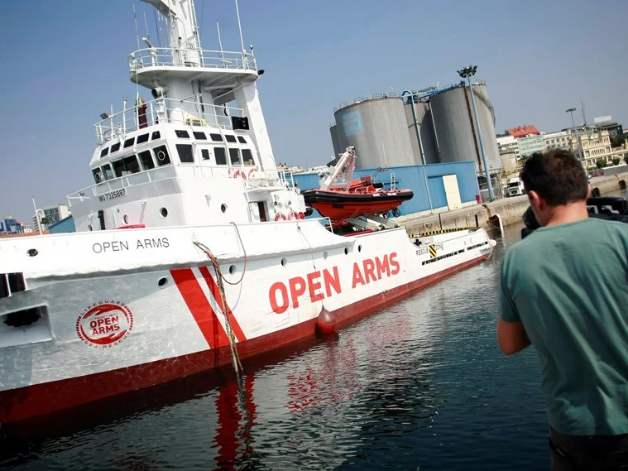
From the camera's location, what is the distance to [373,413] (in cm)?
726

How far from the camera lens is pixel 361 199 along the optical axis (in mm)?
20984

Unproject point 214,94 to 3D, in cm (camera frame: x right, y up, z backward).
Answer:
(-322, 456, -1642)

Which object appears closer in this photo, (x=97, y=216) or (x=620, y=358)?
(x=620, y=358)

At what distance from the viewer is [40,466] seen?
23.4ft

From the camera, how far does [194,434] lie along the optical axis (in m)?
7.44

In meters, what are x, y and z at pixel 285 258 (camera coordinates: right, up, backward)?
(-0.71, -0.57, -12.40)

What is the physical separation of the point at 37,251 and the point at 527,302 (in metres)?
8.64

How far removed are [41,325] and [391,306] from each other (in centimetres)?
996

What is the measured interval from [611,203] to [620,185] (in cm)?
6949

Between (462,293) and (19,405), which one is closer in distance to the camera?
(19,405)

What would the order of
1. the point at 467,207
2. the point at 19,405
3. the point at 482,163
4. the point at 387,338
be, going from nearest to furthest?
the point at 19,405, the point at 387,338, the point at 467,207, the point at 482,163

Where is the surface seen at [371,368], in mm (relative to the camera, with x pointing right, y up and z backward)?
(1078, -2480, -9406)

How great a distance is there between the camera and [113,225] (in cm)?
1260

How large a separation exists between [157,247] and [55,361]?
8.67 ft

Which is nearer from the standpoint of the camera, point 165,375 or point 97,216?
point 165,375

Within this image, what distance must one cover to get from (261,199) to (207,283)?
375cm

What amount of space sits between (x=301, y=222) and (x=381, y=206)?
932 centimetres

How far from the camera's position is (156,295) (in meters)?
9.68

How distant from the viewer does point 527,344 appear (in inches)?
92.1

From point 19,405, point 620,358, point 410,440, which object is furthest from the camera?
point 19,405

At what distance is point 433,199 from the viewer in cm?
4064

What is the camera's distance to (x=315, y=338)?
12.7 metres
